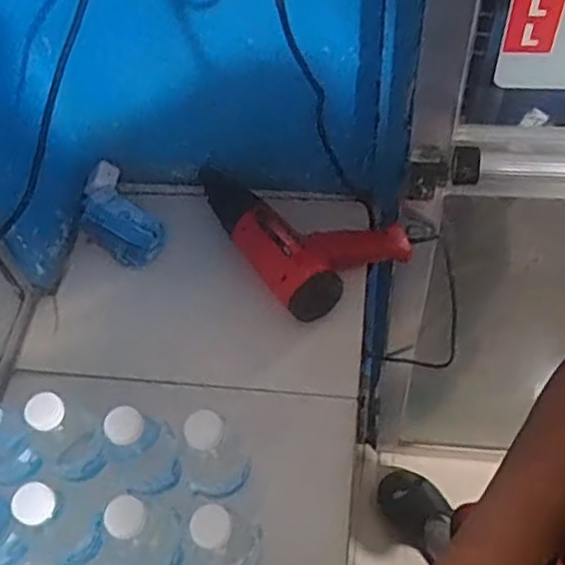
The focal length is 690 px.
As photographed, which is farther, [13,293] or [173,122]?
[173,122]

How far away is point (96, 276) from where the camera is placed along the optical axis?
36.34 inches

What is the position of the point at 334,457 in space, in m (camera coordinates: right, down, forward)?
(0.063, 0.209, 0.816)

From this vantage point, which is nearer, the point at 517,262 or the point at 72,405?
the point at 72,405

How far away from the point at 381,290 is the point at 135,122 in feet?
1.663

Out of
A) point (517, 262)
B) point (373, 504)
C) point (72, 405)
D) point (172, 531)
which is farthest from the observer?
point (517, 262)

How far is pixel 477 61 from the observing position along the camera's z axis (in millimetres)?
2080

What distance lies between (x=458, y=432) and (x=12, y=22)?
1.279 m

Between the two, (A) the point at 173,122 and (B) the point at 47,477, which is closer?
(B) the point at 47,477

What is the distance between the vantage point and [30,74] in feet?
2.722

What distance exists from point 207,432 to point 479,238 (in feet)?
5.268

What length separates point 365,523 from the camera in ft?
5.053

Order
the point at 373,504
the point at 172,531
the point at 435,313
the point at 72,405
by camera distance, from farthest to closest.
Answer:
the point at 373,504
the point at 435,313
the point at 72,405
the point at 172,531

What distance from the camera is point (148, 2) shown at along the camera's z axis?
78.5 cm

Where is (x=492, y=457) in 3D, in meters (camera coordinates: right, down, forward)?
(0.496, 0.413, 1.609)

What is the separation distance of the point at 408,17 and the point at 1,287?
1.878ft

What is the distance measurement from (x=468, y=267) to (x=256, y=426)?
1.421m

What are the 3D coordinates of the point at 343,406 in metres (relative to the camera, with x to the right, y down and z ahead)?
(0.072, 0.145, 0.799)

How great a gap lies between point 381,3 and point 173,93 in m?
0.309

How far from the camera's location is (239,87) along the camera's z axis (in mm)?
903

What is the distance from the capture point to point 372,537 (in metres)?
1.522

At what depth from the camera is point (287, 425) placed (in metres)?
0.815

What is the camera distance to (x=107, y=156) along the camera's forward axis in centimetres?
99.2
